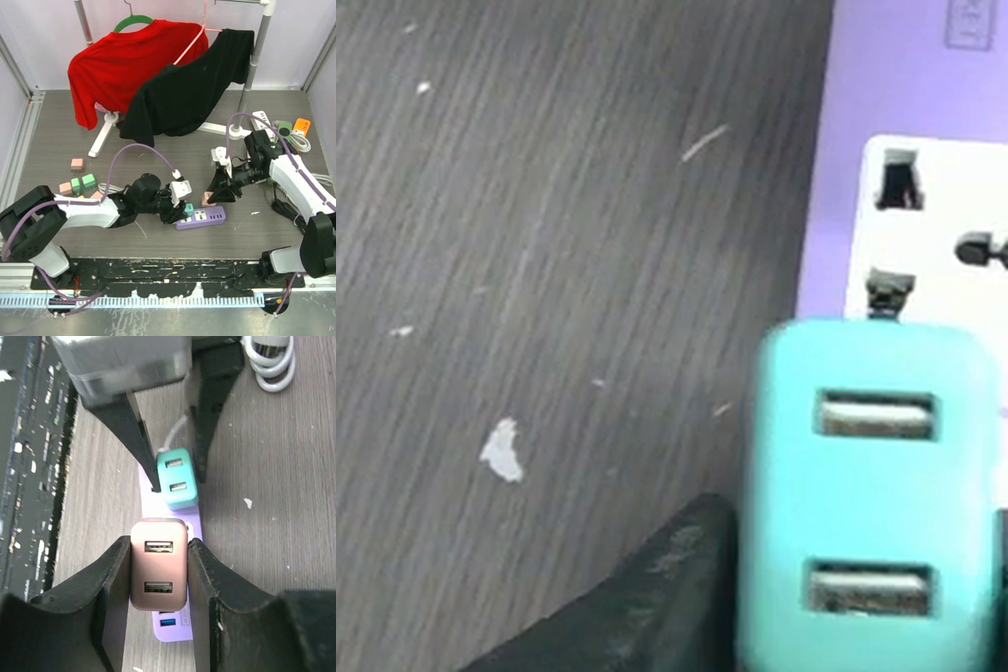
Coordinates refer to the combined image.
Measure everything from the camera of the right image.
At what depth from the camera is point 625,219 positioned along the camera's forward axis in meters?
0.211

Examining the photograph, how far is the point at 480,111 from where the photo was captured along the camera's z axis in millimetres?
218

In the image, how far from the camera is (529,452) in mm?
203

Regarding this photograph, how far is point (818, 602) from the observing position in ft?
0.377

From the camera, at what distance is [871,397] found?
12.0 cm

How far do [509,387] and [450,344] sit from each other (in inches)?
0.50

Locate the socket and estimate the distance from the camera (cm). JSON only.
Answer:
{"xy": [987, 246], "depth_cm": 17.4}

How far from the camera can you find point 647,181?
0.698ft

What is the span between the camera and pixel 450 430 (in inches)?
8.06

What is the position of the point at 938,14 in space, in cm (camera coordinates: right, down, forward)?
(4.3, -5.1, 18.3)

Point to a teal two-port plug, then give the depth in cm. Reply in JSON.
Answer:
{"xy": [873, 511], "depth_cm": 11.6}

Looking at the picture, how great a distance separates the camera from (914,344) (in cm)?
12.0

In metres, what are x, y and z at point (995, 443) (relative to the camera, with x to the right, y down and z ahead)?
(0.034, 0.011, 0.118)
